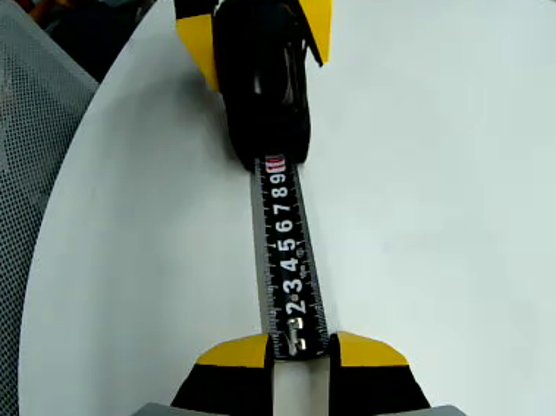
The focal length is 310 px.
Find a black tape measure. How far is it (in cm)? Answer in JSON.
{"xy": [297, 327], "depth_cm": 11.5}
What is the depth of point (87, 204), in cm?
17.3
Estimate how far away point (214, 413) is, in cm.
5.5
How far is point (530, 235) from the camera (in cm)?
14.3
